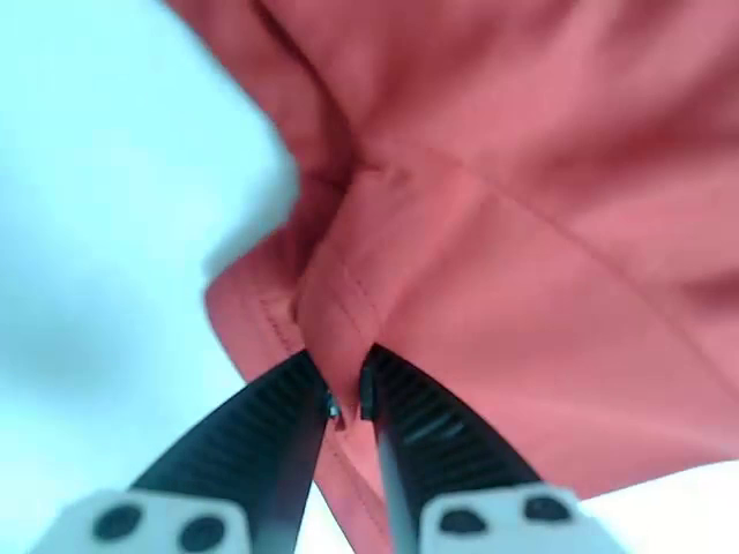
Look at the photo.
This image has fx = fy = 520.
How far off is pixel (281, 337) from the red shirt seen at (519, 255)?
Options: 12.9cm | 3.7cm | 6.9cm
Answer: 6.9cm
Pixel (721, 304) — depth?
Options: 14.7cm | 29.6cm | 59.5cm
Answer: 14.7cm
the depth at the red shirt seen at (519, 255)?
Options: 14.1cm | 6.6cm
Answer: 14.1cm
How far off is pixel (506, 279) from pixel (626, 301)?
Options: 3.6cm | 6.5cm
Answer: 3.6cm
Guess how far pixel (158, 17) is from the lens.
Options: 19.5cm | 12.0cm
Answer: 12.0cm
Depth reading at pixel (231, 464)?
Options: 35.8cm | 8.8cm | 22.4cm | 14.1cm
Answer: 8.8cm
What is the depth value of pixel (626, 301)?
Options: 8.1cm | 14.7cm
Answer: 14.7cm
